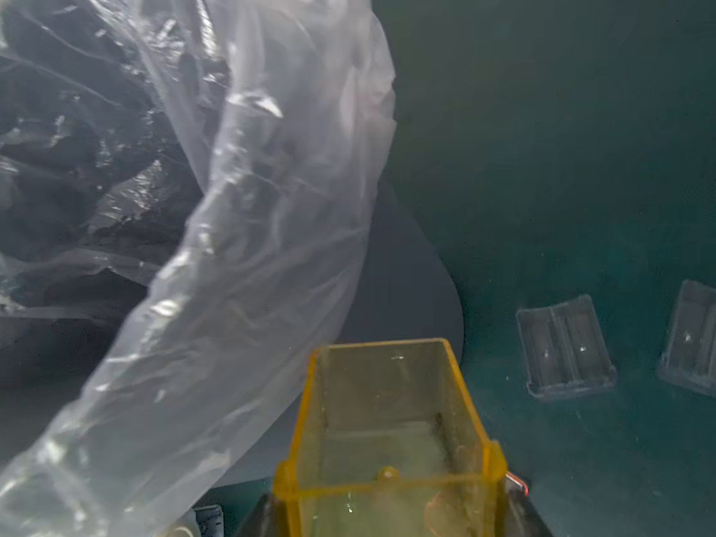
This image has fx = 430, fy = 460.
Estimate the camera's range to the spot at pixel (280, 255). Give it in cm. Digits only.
12.5
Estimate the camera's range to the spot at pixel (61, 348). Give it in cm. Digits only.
24.7
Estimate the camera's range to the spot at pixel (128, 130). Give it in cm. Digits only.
27.0
